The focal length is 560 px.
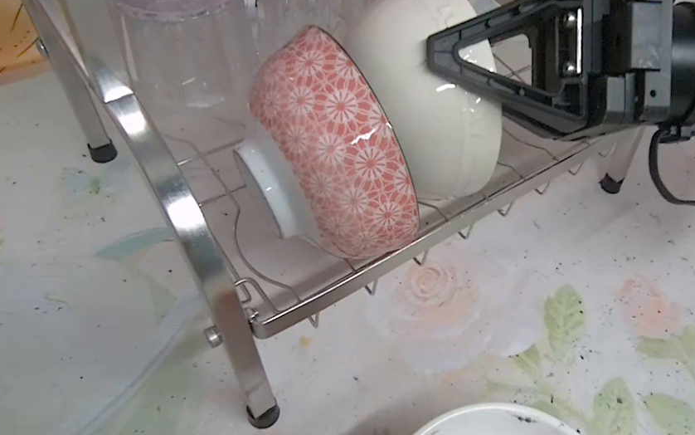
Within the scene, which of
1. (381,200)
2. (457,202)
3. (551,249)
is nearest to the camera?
(381,200)

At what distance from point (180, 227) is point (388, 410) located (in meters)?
0.158

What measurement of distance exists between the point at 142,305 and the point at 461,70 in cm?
23.0

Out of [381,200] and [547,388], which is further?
[547,388]

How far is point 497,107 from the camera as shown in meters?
0.282

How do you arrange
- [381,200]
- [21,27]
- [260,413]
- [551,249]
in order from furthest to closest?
1. [21,27]
2. [551,249]
3. [260,413]
4. [381,200]

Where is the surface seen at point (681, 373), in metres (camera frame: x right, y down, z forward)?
(0.214, 0.093, 0.318)

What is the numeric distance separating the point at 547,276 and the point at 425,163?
0.473 feet

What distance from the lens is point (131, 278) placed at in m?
0.380

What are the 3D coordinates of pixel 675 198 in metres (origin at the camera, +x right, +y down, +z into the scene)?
(0.268, -0.016, 0.414)

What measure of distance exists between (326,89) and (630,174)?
30.4 centimetres

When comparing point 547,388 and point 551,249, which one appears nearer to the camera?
point 547,388

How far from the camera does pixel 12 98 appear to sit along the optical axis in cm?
48.9

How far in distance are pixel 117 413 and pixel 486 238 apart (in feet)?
0.801

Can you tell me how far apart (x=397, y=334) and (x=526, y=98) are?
0.519ft

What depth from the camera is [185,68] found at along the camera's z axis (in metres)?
0.330

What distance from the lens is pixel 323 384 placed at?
32.7 cm

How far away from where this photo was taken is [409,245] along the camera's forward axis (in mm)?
288

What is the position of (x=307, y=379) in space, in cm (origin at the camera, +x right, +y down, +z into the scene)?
(-2.1, 8.8, 32.9)

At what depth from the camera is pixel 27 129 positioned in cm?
46.7

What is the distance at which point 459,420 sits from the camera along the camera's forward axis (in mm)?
251

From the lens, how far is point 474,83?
270mm

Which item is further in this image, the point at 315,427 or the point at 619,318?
the point at 619,318
